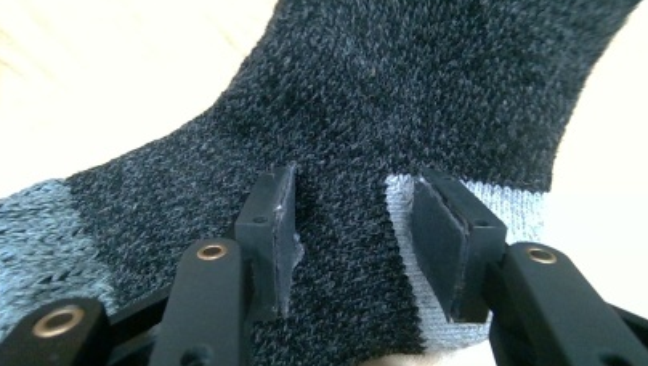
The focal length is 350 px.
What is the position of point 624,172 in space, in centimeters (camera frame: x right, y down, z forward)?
(11.7, -0.4, 13.3)

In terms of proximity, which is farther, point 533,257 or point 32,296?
point 32,296

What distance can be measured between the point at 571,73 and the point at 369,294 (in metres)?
0.110

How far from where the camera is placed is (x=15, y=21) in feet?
0.526

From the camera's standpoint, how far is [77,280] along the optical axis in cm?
11.2

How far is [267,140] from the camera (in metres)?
0.124

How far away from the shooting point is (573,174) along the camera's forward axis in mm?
125

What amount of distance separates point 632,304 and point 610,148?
6.5 centimetres

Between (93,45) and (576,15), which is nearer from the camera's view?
(576,15)

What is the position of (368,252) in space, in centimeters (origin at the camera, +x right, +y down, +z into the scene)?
(1.5, 2.4, 11.9)

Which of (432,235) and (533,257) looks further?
(432,235)

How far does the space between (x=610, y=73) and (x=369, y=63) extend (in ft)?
0.384

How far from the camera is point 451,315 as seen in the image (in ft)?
0.266

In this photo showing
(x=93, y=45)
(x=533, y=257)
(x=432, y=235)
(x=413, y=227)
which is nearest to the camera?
(x=533, y=257)

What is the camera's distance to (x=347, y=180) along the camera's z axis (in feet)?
0.395

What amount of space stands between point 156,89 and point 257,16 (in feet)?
0.190

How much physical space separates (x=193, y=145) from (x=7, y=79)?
3.73 inches

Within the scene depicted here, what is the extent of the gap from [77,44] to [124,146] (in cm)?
7.2

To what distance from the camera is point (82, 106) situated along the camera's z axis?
14.2 cm

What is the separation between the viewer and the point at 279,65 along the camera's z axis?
4.79 inches

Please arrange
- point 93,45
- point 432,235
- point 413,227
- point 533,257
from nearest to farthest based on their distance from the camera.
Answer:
point 533,257
point 432,235
point 413,227
point 93,45

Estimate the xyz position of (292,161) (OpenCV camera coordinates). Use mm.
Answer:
(-11, -8, 123)

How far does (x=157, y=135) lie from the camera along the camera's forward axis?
0.123 meters
